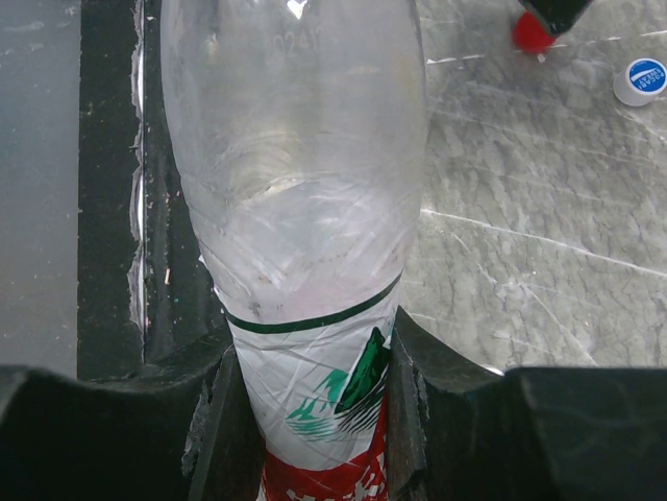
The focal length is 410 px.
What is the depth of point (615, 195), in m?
0.29
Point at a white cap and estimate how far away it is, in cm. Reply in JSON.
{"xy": [638, 86], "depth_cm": 28.8}
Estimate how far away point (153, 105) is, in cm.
33.1
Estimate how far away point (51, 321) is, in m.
0.31
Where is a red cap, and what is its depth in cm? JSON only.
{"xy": [532, 37], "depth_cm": 30.7}
